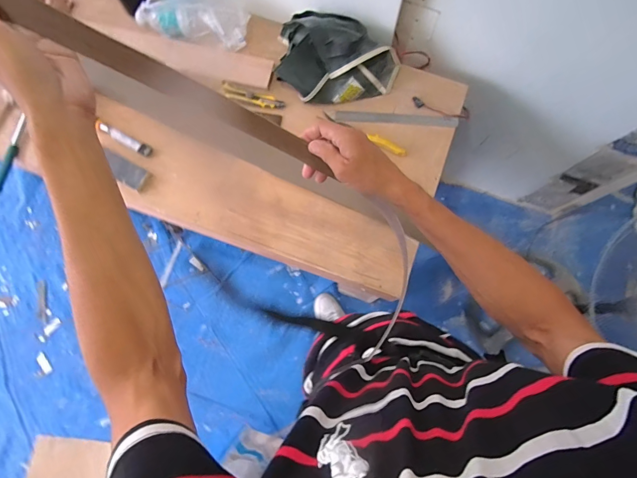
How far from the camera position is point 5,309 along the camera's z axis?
145.9cm

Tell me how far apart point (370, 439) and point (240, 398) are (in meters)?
1.218

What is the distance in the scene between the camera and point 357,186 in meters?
0.430

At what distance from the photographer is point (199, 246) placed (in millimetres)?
1480

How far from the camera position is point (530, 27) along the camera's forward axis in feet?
3.324

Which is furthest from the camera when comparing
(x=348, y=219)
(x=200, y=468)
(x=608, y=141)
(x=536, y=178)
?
(x=536, y=178)

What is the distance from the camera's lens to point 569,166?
1169 mm

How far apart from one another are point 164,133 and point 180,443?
0.841 m

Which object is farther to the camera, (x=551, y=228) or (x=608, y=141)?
(x=551, y=228)

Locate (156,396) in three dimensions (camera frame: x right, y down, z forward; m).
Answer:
(-0.137, 0.133, 0.303)

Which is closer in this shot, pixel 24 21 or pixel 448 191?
pixel 24 21

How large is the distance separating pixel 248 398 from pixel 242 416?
0.209 feet

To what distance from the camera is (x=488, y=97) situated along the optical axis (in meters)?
1.093

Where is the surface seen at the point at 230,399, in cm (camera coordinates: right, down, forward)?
(-32.9, 60.5, 133.5)

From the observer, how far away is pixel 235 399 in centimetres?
133.6

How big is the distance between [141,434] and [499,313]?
14.80 inches

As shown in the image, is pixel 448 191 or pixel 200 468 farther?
pixel 448 191

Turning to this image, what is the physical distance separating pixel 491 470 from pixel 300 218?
705mm

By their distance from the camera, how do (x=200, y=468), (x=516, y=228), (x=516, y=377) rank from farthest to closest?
(x=516, y=228), (x=516, y=377), (x=200, y=468)

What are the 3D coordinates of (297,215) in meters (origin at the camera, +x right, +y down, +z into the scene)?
(-0.051, -0.057, 0.871)

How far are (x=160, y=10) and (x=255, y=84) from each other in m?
0.289

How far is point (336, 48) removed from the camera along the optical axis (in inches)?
33.23

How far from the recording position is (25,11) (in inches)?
13.23
